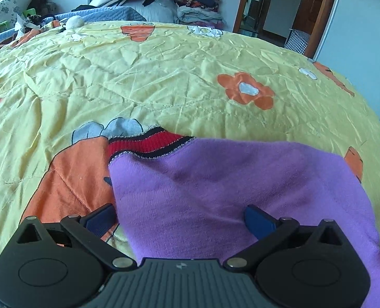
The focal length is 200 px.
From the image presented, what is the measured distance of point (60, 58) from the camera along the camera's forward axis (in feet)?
0.935

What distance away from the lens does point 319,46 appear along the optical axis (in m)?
0.964

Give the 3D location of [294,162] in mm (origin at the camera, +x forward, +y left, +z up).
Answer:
(171, -102, -8)

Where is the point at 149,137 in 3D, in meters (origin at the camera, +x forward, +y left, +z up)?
(0.180, 0.038, 0.016)

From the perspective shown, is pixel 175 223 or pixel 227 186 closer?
pixel 175 223

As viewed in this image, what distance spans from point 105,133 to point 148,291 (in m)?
0.169

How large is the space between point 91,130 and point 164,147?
0.087 metres

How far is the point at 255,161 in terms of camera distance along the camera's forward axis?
0.167 metres

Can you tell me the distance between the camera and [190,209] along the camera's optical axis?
127 millimetres

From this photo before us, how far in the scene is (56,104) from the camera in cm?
20.2

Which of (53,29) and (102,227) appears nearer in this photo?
(102,227)

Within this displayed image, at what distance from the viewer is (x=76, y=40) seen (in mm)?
352

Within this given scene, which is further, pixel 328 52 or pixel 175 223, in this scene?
pixel 328 52

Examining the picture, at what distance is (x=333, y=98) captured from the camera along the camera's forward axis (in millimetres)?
347

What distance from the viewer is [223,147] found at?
6.73 inches

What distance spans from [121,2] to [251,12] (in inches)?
118.91

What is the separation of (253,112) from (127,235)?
21.2 centimetres
